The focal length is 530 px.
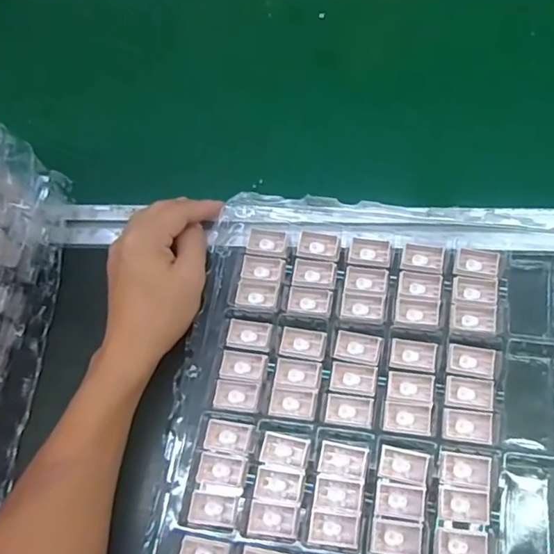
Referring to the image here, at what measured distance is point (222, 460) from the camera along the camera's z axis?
15.35 inches

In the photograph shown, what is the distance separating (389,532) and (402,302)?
167mm

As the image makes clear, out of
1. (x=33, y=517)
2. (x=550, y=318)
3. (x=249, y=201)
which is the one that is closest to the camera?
(x=33, y=517)

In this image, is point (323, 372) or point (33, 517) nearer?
point (33, 517)

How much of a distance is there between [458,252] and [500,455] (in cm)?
15.6

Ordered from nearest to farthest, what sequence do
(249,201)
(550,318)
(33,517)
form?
(33,517), (550,318), (249,201)

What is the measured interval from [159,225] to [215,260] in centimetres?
5.1

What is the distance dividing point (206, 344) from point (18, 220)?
0.172m

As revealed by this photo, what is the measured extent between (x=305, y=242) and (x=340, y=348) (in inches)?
3.71

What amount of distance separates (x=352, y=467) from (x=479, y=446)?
91mm

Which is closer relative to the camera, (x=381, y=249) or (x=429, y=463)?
(x=429, y=463)

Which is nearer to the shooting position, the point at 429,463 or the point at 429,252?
the point at 429,463

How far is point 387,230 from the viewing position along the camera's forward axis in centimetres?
43.7

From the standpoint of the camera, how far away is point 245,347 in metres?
0.419

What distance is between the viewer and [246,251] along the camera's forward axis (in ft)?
1.459

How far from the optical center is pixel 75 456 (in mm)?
361

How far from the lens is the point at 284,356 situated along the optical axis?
41.0cm

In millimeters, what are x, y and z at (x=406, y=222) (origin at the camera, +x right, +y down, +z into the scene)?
(111, -44, 438)

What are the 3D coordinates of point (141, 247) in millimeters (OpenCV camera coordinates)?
(-94, -20, 392)

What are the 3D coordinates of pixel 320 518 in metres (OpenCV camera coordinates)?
(0.031, 0.168, 0.359)

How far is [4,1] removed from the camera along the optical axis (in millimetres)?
726

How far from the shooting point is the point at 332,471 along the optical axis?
1.216 feet

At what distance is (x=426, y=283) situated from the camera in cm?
41.5
